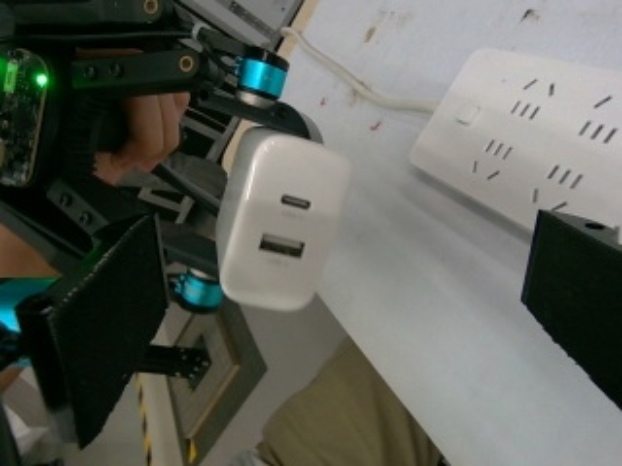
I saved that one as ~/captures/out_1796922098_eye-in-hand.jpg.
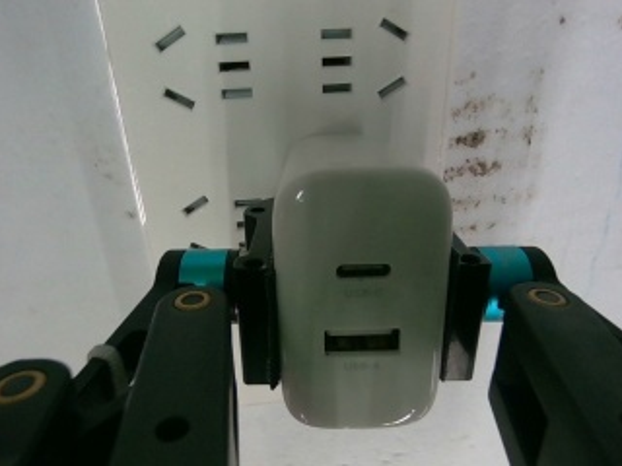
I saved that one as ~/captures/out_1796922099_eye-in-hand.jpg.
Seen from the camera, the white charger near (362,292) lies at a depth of 0.078 m.
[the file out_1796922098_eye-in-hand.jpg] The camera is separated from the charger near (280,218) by 0.113 m.
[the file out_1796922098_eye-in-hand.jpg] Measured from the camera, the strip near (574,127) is 0.214 m away.
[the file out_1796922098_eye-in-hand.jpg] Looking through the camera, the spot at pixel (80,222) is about 0.151 m away.
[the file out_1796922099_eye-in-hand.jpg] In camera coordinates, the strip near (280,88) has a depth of 0.105 m.
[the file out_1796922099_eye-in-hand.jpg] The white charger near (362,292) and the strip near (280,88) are 0.057 m apart.
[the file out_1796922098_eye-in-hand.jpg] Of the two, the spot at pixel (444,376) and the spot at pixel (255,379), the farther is the spot at pixel (255,379).
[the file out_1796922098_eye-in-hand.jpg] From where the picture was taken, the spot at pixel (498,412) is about 0.228 m away.
